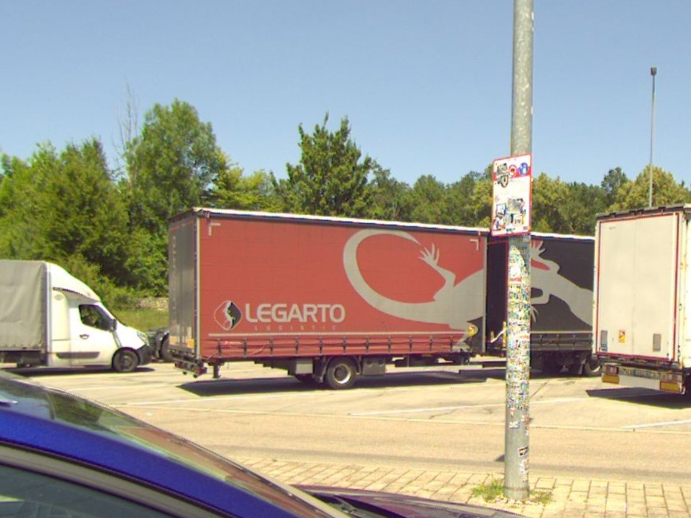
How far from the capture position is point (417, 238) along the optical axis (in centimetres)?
2015

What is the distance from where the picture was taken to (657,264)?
15.7 meters

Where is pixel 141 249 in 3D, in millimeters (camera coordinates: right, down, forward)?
(-10597, -397, 42803)

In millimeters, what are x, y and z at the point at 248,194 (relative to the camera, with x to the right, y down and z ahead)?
(-5215, -3300, 44333)

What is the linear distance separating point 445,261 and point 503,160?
14.0m

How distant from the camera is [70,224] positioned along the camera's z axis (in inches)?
1510

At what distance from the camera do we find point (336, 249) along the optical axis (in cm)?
1917

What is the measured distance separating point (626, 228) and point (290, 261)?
7591 mm

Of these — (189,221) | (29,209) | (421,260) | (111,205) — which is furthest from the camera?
(29,209)

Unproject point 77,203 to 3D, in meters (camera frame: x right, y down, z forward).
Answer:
(-12.56, -2.43, 38.93)

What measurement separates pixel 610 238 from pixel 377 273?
5710 millimetres

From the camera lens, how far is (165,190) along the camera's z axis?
43.1 meters

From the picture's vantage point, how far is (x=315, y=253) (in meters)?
18.9

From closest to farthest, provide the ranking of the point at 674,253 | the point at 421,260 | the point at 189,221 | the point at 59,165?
1. the point at 674,253
2. the point at 189,221
3. the point at 421,260
4. the point at 59,165

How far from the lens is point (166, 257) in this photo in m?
19.8

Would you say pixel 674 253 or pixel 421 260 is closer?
pixel 674 253

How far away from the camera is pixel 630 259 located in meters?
16.4

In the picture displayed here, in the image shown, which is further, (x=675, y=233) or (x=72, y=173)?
(x=72, y=173)

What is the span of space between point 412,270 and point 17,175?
32.0 m

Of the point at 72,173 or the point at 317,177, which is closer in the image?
the point at 72,173

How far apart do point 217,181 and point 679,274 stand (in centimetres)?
3148

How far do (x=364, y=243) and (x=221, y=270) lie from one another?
3647mm

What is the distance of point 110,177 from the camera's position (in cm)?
4650
